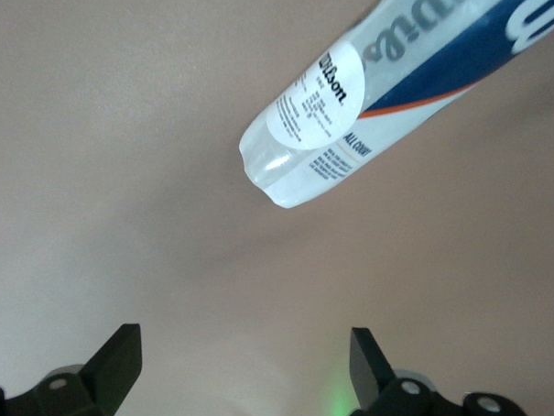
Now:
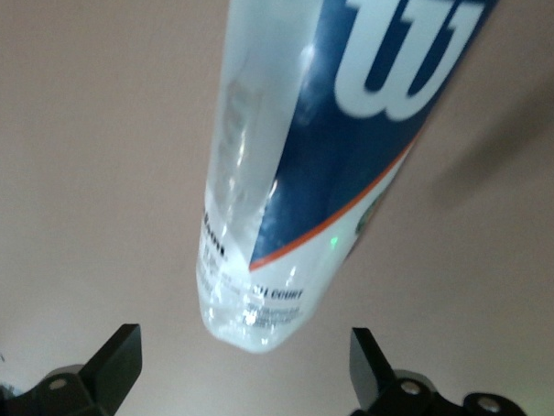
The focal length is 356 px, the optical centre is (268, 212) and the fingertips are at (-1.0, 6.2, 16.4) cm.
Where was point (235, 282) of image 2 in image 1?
[333, 125]
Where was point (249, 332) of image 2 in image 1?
[298, 180]
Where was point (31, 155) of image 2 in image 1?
out of view
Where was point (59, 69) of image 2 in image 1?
out of view
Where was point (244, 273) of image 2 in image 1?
[350, 119]
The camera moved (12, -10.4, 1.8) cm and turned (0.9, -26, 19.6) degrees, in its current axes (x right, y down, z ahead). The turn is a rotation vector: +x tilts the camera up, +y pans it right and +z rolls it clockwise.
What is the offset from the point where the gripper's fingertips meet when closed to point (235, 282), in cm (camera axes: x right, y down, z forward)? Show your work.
In image 1: (333, 125)
Lens distortion: small
Without the rotation = (333, 125) rotated by (-0.9, 26, -19.6) degrees = (482, 64)
Disparity in x = 482 − 235 = 247 px
Pixels from centre = 482 − 268 = 214 px
Depth = (focal length × move right − pixels from centre × move ahead) / disparity = (356 × 12 − 214 × 1.8) / 247 = (4272 − 385.2) / 247 = 3886.8 / 247 = 15.7 cm
Right of the camera = (x − centre x) × depth / focal length = (235 − 268) × 15.7 / 356 = -1.5 cm
Down from the camera = (y − centre y) × depth / focal length = (282 − 212) × 15.7 / 356 = 3.1 cm
Offset = (right, down, depth) − fingertips = (-1.5, 3.1, 15.7) − (-1.0, 6.2, 16.4) = (-0.5, -3.1, -0.7) cm
Between the fingers? no
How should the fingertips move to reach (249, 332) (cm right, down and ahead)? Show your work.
In image 1: (298, 180)
Lens distortion: small
Without the rotation = (298, 180) rotated by (-0.9, 26, -19.6) degrees = (462, 141)
Disparity in x = 462 − 249 = 213 px
Pixels from centre = 462 − 268 = 194 px
Depth = (focal length × move right − pixels from centre × move ahead) / disparity = (356 × 12 − 194 × 1.8) / 213 = (4272 − 349.2) / 213 = 3922.8 / 213 = 18.4 cm
Right of the camera = (x − centre x) × depth / focal length = (249 − 268) × 18.4 / 356 = -1.0 cm
Down from the camera = (y − centre y) × depth / focal length = (332 − 212) × 18.4 / 356 = 6.2 cm
Offset = (right, down, depth) − fingertips = (-1.0, 6.2, 18.4) − (-1.0, 6.2, 16.4) = (0.0, 0.0, 2.0) cm
Between the fingers? no
